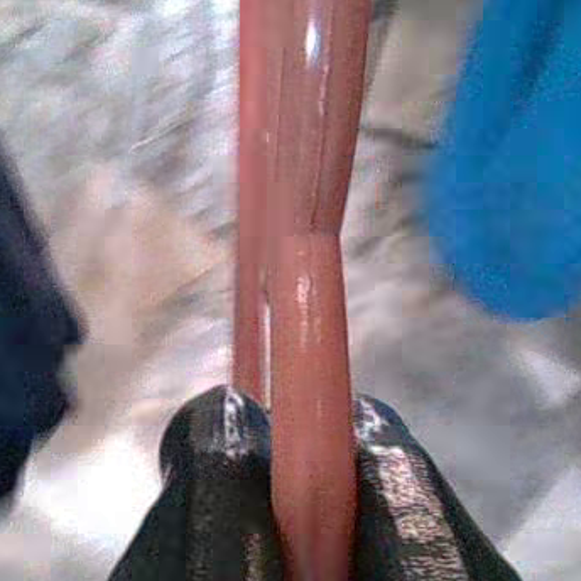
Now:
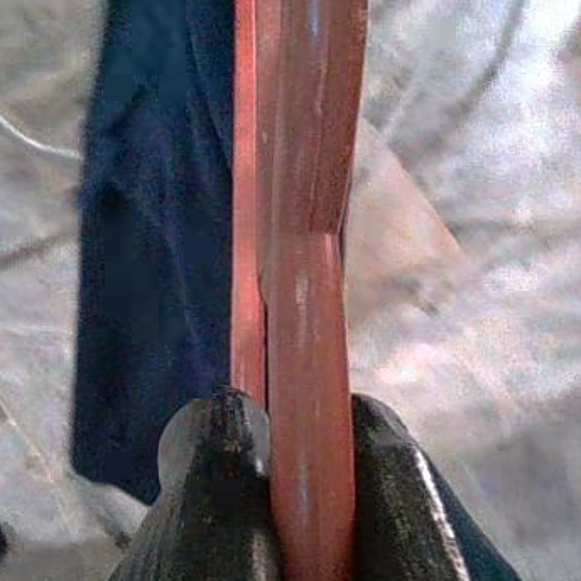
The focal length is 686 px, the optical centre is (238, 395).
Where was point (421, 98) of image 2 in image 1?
[148, 123]
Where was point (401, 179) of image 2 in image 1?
[157, 203]
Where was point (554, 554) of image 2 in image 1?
hidden
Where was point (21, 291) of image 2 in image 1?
out of view
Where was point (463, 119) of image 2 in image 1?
[192, 132]
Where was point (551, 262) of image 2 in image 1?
hidden
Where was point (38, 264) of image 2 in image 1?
out of view
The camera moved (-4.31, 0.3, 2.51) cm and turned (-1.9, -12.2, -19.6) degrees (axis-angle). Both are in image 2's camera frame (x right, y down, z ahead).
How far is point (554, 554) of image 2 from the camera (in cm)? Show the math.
In image 1: hidden, so can't triangulate
Depth by eye ≈ 82.3 cm
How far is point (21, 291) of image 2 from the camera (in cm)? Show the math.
In image 1: out of view, so can't triangulate
Depth by eye ≈ 96.5 cm
